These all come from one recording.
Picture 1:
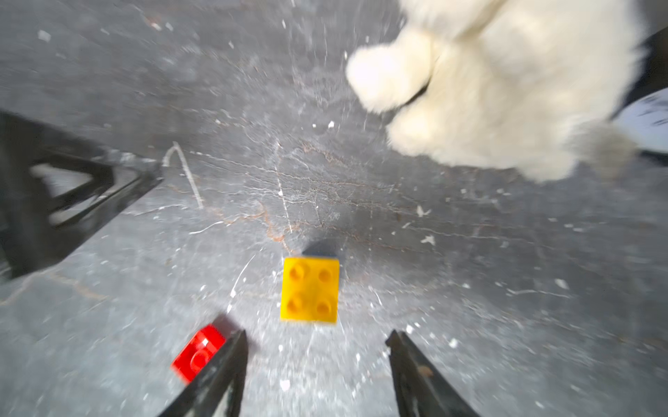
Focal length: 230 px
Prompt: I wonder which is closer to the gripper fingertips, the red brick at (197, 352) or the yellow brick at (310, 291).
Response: The yellow brick

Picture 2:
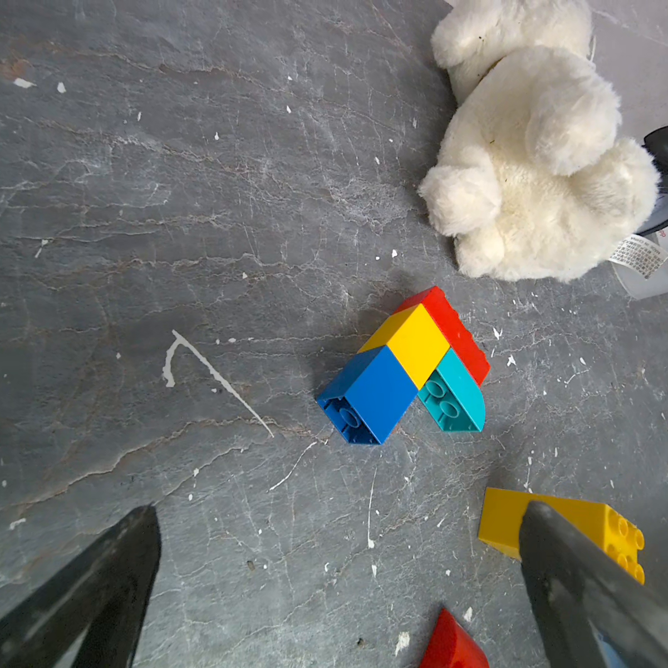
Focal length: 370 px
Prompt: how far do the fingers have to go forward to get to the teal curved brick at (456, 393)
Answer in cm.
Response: About 11.8 cm

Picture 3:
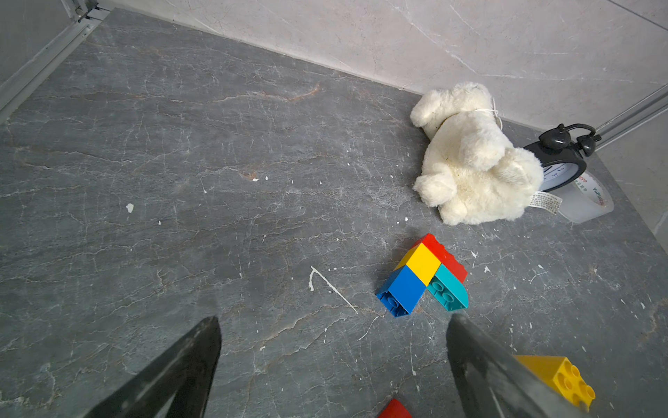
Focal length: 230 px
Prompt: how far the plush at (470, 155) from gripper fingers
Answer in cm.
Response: About 26.2 cm

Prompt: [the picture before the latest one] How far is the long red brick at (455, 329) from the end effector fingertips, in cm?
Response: About 16.4 cm

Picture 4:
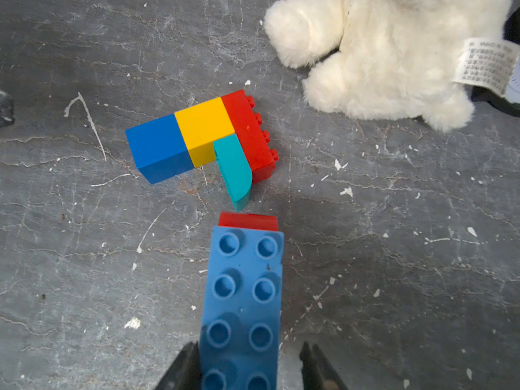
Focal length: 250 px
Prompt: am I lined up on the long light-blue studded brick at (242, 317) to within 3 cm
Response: Yes

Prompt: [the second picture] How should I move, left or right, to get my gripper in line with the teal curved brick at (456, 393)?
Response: Right

